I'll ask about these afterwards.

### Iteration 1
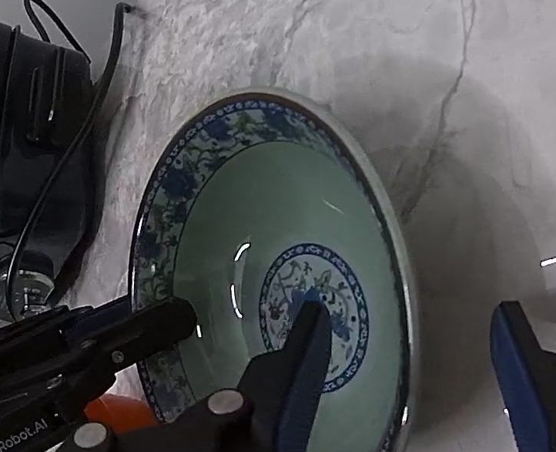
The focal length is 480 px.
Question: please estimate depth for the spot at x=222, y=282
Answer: 21.1cm.

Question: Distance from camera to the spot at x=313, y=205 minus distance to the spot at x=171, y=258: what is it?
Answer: -3.5cm.

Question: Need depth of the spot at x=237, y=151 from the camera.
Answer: 18.6cm.

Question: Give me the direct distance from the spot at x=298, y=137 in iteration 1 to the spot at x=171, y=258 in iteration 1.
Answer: 8.8cm.

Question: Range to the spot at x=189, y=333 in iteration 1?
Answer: 20.1cm.


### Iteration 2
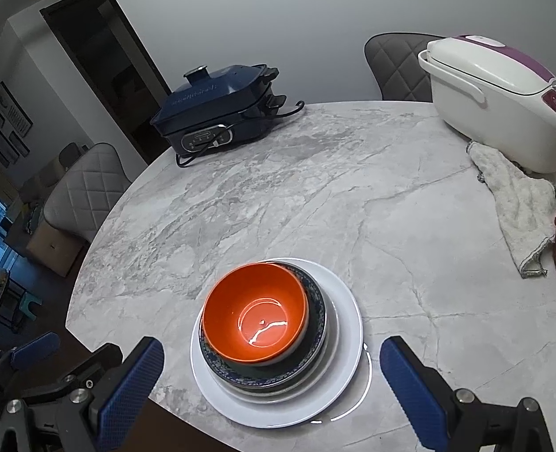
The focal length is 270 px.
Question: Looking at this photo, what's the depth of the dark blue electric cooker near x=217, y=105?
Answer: 57.8cm.

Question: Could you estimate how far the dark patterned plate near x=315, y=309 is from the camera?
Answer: 26.6cm.

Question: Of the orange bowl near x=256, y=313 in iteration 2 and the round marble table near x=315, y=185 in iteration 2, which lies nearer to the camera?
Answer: The orange bowl.

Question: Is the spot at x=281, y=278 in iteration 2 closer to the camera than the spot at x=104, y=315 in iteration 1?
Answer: No.

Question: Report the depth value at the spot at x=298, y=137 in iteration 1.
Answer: 15.9cm.

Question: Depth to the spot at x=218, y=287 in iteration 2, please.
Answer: 28.6cm.

